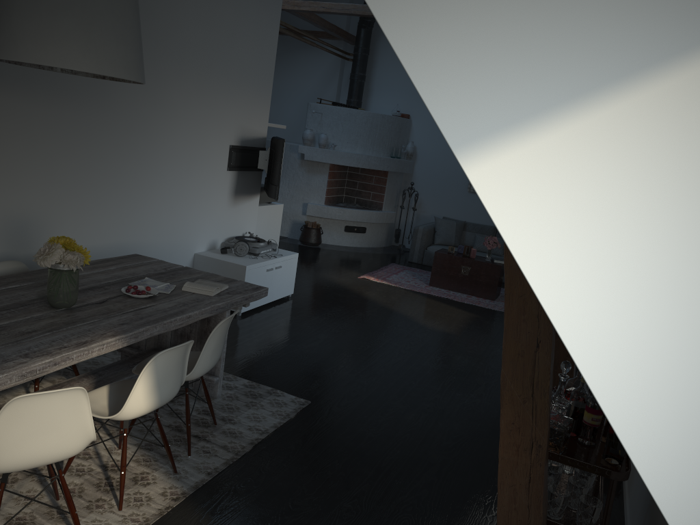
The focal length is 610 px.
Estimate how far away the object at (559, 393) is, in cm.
278.0
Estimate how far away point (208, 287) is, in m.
3.79
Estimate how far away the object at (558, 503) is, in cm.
258.0
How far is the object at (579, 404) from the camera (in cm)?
267.1
